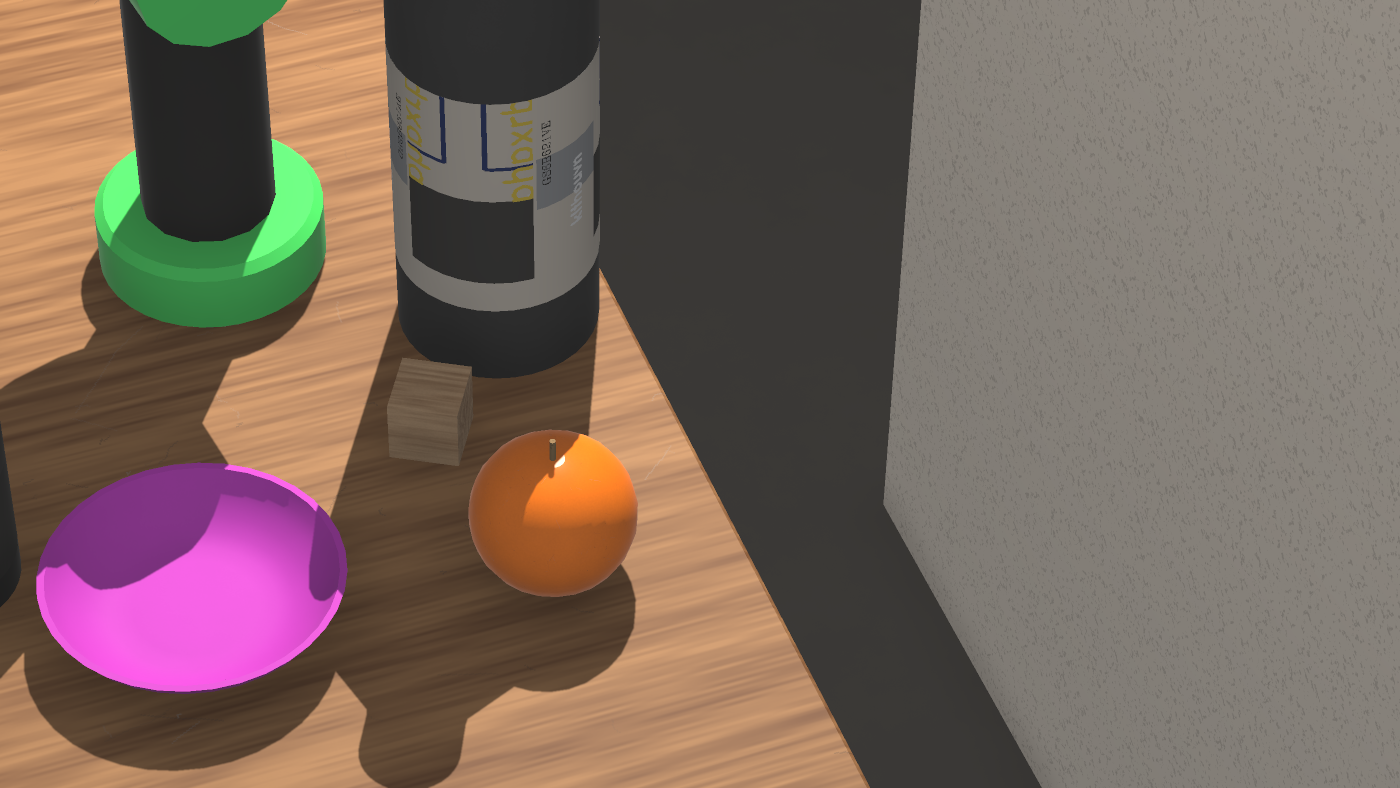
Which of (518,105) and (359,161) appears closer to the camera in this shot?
(518,105)

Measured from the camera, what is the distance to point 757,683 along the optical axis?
1585 mm

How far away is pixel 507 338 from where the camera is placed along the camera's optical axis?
168.8cm

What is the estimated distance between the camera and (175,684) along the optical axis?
5.135ft

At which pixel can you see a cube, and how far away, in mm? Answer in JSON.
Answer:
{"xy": [430, 411], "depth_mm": 1647}

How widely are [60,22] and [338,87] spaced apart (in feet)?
0.461

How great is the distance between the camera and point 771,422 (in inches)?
103.14

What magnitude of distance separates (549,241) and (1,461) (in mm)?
248

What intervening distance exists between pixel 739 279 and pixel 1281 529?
0.811 meters

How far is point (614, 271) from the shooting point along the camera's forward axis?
2.720m

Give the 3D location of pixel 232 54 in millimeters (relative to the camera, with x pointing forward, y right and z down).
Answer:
(1644, -194, -141)

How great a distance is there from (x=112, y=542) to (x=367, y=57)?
1.086 feet

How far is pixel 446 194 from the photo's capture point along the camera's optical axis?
64.35 inches

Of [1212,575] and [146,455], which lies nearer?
[146,455]

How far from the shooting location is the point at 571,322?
170.1 centimetres

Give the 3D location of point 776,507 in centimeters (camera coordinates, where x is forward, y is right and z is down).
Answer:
(256.5, 4.9, 7.3)

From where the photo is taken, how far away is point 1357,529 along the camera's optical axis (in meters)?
1.876
